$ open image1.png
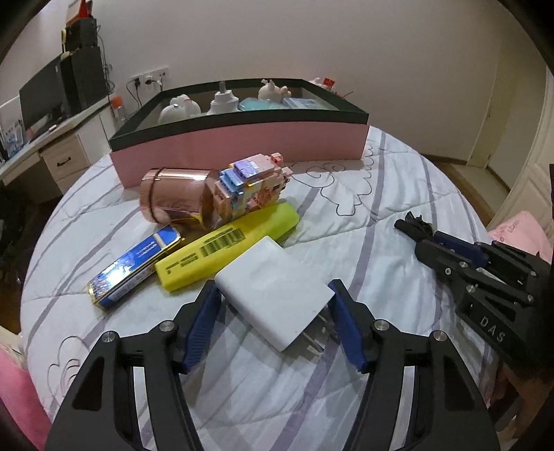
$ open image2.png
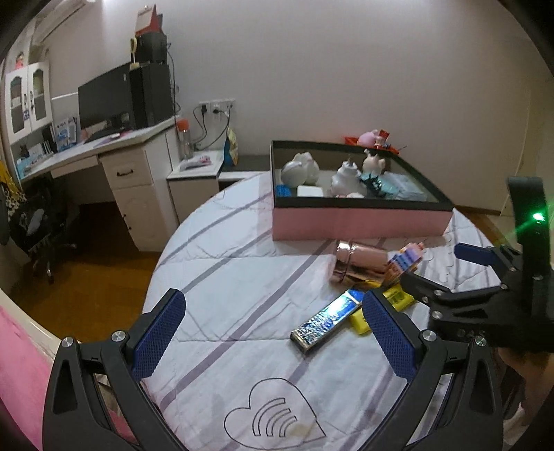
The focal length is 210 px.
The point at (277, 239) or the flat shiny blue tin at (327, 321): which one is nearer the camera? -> flat shiny blue tin at (327, 321)
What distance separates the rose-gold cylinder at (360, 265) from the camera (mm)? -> 180
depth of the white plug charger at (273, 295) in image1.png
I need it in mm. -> 94
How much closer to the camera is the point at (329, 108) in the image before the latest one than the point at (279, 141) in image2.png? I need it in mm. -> 142
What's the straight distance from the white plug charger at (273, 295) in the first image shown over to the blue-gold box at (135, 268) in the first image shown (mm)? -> 88
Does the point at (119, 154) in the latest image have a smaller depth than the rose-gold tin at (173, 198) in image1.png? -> No.
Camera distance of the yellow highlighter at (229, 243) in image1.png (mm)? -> 129
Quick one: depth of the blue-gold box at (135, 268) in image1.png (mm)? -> 112
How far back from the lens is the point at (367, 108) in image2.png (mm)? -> 1160
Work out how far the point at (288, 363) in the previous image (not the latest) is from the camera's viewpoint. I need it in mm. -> 91
